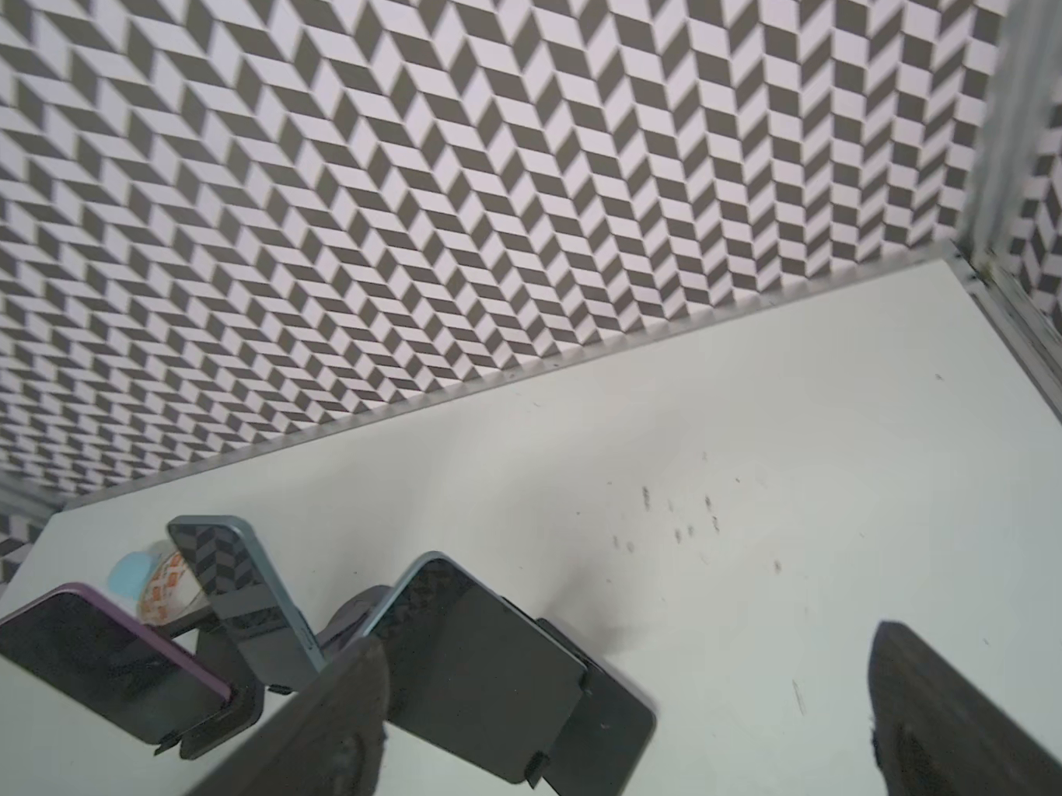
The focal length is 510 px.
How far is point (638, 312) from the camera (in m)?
0.535
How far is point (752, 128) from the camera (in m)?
0.408
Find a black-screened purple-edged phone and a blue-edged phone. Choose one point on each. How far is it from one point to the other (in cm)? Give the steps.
Black-screened purple-edged phone: at (107, 655), depth: about 35.9 cm
Blue-edged phone: at (249, 589), depth: about 34.1 cm
Gap in the image plane: about 12.3 cm
Depth gap = 35.9 - 34.1 = 1.8 cm
Straight-line distance = sqrt(gap in the image plane^2 + depth gap^2) = sqrt(12.3^2 + 1.8^2) = 12.4 cm
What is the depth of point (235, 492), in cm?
59.4
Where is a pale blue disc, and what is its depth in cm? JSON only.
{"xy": [129, 577], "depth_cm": 52.7}
